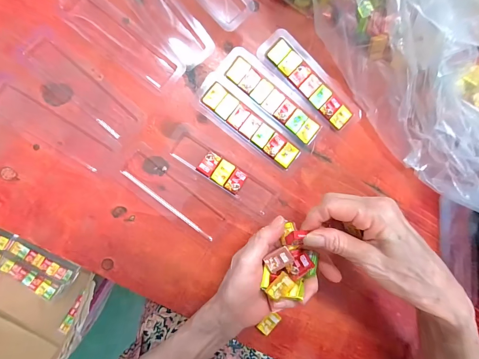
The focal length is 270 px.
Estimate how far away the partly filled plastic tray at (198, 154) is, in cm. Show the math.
Endpoints: (175, 142), (270, 208)
Actual size ≈ 12.8 cm
Size in pixels = √((270 − 175)² + (208 − 142)²) = 116 px
Depth = focal length × actual size / size in pixels = 270 × 12.8 / 116 = 29.8 cm
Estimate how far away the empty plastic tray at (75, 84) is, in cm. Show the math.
Endpoints: (24, 49), (132, 137)
Actual size ≈ 14.6 cm
Size in pixels = √((132 − 24)² + (137 − 49)²) = 139 px
Depth = focal length × actual size / size in pixels = 270 × 14.6 / 139 = 28.4 cm
